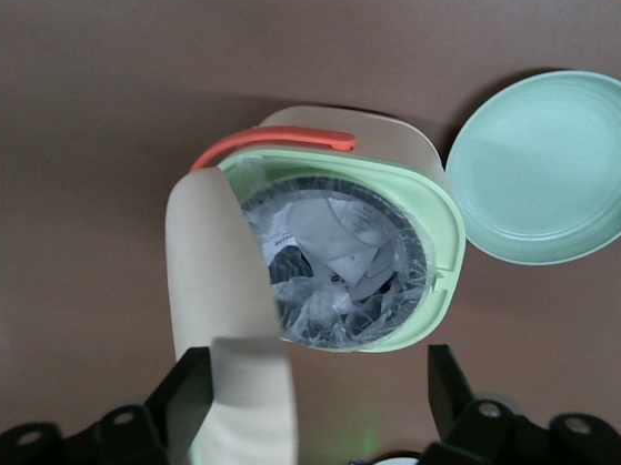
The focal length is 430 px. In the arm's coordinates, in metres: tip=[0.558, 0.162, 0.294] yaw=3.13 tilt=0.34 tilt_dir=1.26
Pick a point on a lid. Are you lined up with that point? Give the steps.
Lid: at (229, 299)
Going straight down, the gripper lands at: (354, 200)
Offset right in the picture ≈ -0.038 m
Offset up in the picture ≈ 0.011 m, ignoring height (the point only appears below the landing spot because of the viewpoint)
Picture right, in the arm's axes = (cos(yaw), sin(yaw)) = (cos(3.13), sin(3.13)) = (-1.000, 0.012)
Picture up, in the arm's axes = (-sin(yaw), cos(yaw)) = (-0.012, -1.000)
Move = offset right × picture right + offset up × picture up = -0.038 × (-1.000, 0.012) + 0.011 × (-0.012, -1.000) = (0.038, -0.011) m
Goal = tip + move = (0.558, 0.162) + (0.038, -0.011) = (0.596, 0.151) m
Length of the move = √(0.038² + (-0.011)²) = 0.040 m
Lined up (within 0.02 m)? 0.040 ≥ 0.02, so no
